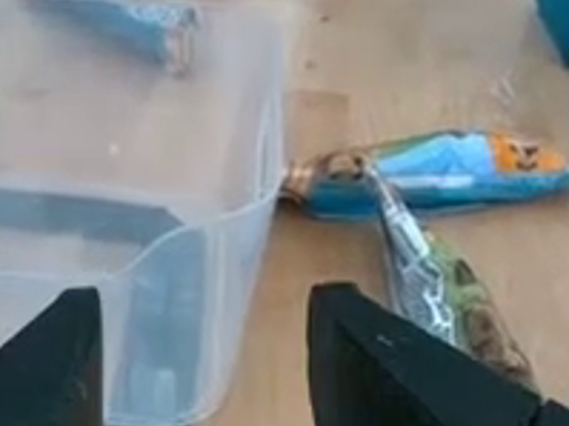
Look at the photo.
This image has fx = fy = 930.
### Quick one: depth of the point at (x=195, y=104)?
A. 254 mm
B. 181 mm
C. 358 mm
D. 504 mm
C.

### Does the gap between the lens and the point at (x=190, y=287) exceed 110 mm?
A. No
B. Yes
B.

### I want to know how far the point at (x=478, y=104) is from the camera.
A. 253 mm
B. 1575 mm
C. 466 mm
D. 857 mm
C.

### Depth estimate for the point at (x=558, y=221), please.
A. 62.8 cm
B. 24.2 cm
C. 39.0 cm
C.

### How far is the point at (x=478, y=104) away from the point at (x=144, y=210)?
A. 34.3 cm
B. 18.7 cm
B.

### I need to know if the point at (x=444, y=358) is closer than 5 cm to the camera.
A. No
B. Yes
A.

